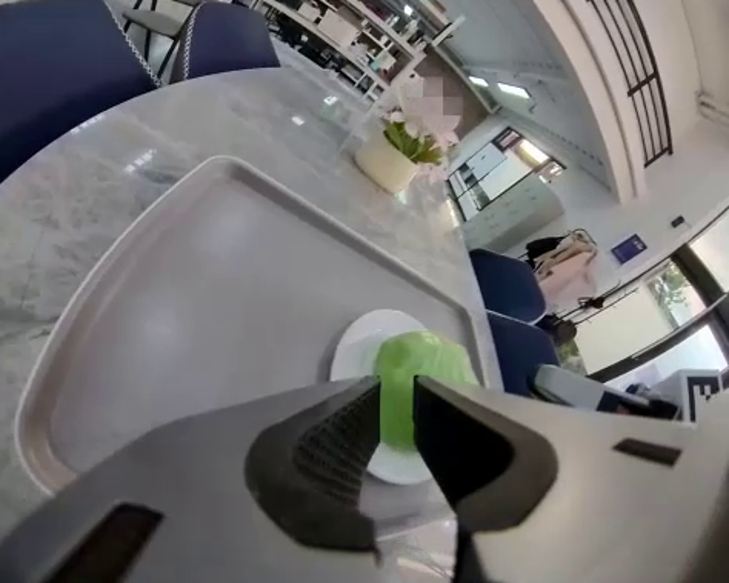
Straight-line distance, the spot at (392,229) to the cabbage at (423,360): 0.264 m.
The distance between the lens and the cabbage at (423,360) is 0.164 m.
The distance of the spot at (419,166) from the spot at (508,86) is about 4.666 m.
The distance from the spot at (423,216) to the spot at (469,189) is 4.970 m.
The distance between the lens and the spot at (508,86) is 2.674 m.
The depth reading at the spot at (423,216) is 0.503 m.
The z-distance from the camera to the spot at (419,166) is 0.419 m.
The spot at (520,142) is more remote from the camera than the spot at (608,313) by 1.705 m.
